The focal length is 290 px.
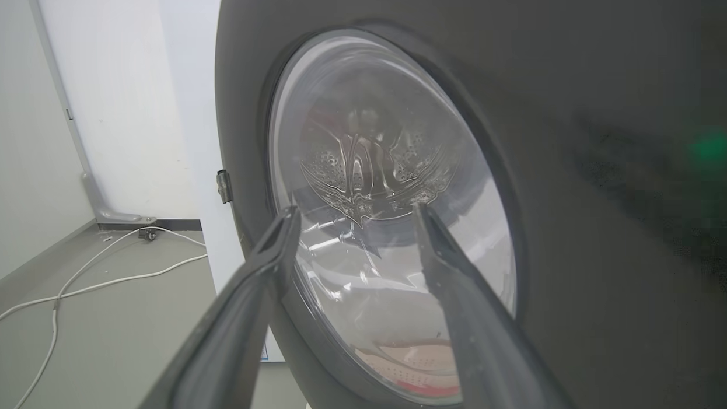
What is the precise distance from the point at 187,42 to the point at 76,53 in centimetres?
86.9

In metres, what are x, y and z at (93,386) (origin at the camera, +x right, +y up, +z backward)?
(-0.584, -0.395, -0.591)

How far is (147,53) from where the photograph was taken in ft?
2.781

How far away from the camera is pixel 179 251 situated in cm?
102.5

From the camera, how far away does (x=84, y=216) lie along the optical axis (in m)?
1.025

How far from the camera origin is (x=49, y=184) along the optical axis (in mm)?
876

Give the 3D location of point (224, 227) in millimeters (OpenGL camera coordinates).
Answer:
(-230, -39, -473)

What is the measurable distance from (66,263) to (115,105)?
0.567 meters

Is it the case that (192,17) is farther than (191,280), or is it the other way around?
(191,280)

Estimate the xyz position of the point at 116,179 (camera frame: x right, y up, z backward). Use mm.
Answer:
(-914, 92, -1029)

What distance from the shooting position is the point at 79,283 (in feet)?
2.836

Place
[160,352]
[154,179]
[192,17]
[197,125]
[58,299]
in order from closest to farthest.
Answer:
[192,17] → [197,125] → [160,352] → [58,299] → [154,179]

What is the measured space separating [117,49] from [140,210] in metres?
0.572

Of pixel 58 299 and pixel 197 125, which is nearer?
pixel 197 125

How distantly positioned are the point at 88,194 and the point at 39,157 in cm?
22.1

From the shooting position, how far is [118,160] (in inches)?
39.26

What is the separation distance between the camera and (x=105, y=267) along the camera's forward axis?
3.068 ft

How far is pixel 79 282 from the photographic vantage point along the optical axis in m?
0.865

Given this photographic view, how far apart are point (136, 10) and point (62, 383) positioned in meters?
0.988

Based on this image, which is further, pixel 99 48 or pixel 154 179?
pixel 154 179

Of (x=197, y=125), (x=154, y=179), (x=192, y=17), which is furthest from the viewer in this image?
(x=154, y=179)

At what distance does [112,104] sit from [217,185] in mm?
827

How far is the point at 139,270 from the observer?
3.048 ft
